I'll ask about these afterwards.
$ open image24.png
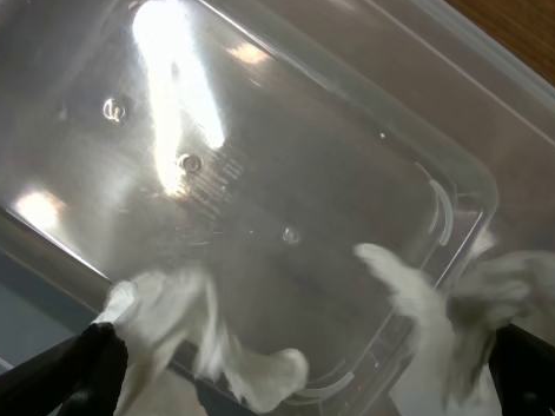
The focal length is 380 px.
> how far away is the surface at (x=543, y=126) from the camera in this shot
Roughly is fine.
22 centimetres
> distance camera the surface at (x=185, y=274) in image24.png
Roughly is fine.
22 centimetres
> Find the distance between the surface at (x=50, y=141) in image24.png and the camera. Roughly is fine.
22 centimetres
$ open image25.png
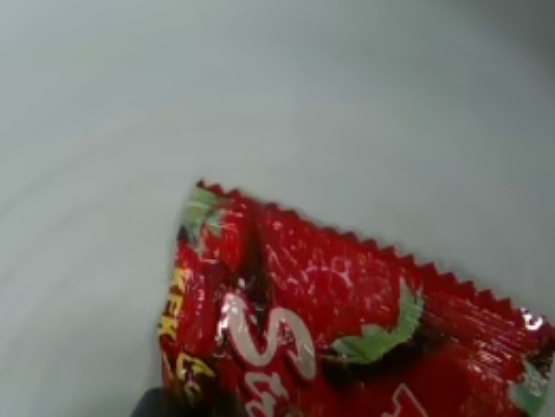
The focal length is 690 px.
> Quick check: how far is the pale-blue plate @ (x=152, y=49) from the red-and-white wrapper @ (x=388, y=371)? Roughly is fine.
6 centimetres
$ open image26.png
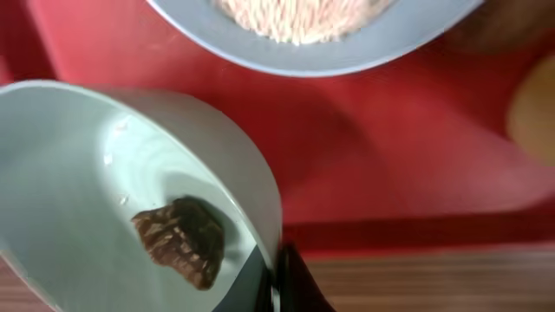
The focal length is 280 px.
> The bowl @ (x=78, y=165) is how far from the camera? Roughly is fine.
12 centimetres
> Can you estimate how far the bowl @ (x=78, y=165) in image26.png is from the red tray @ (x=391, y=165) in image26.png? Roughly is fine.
15 centimetres
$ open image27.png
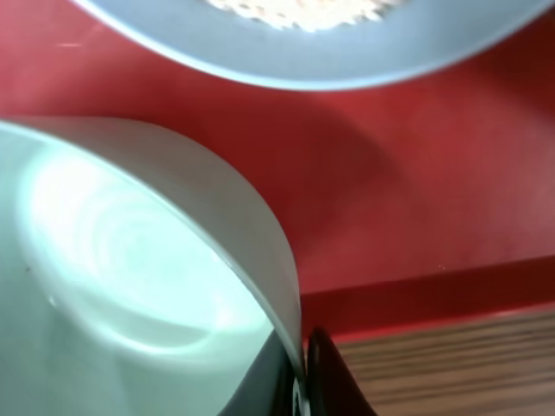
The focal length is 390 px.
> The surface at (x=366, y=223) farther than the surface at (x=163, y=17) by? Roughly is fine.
4 centimetres
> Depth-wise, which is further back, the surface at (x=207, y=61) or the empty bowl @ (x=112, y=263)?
The empty bowl @ (x=112, y=263)
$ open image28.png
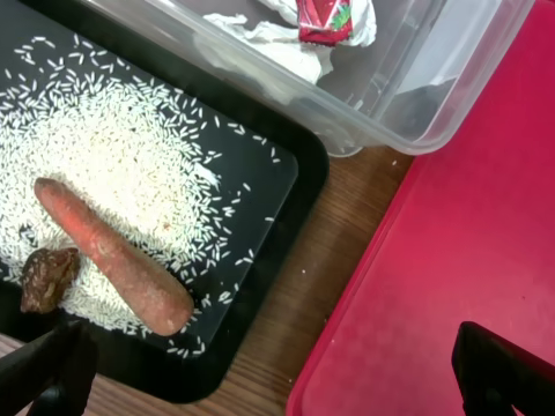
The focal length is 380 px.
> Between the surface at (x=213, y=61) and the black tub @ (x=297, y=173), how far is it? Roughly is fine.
9 centimetres
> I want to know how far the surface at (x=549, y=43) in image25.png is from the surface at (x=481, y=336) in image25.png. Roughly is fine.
4 centimetres
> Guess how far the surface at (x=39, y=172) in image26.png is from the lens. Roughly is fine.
11 centimetres
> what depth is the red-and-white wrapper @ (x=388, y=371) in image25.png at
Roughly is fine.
10 centimetres
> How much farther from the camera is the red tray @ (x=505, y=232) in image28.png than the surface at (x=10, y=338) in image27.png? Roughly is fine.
17 centimetres
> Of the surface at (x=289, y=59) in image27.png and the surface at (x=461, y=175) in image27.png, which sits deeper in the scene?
The surface at (x=461, y=175) in image27.png
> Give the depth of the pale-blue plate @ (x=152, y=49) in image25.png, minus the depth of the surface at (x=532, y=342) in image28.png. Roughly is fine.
-21 centimetres
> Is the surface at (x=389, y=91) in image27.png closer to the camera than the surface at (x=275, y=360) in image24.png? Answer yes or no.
Yes
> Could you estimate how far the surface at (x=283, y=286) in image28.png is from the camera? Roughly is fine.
27 centimetres
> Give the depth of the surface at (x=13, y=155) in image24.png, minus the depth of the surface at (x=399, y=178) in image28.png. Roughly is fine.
-6 centimetres
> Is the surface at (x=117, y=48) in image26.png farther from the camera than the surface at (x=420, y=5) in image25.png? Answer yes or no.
Yes
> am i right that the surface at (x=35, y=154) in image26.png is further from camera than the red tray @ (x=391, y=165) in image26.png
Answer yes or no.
No
